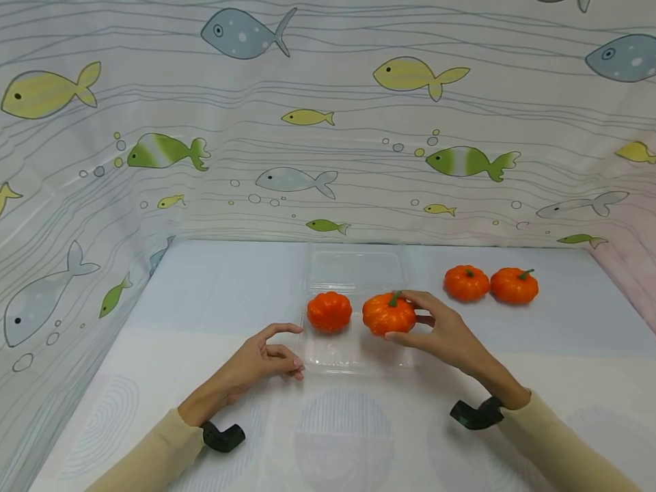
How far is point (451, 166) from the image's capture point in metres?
0.63

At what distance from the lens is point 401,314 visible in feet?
1.59

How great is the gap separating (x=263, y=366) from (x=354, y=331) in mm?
196

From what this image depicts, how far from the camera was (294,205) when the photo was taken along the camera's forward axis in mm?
711

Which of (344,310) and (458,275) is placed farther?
(458,275)

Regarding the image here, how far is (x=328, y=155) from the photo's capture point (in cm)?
62.3

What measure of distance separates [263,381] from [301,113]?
0.51m

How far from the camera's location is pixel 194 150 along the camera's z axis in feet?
1.91

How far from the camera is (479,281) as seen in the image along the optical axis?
632 mm

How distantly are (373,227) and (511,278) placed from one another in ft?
1.00

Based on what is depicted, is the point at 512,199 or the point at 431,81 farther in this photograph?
the point at 512,199

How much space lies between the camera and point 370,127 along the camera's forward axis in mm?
579

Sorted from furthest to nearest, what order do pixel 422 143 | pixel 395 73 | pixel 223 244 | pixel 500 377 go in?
1. pixel 223 244
2. pixel 422 143
3. pixel 395 73
4. pixel 500 377

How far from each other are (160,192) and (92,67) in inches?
9.98

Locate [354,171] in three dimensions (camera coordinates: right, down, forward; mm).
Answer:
(53, -168, 651)

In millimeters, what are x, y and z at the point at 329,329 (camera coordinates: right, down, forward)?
(2, 164, 566)

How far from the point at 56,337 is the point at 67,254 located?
13.4 centimetres

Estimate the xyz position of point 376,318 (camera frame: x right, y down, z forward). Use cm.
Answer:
(7.3, 12.1, 48.2)

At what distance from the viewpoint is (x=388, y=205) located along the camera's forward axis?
704 mm

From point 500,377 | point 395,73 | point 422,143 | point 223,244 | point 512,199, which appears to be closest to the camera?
point 500,377

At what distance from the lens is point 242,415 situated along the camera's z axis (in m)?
0.49

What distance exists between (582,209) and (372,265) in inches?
18.35

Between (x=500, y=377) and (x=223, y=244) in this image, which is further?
(x=223, y=244)
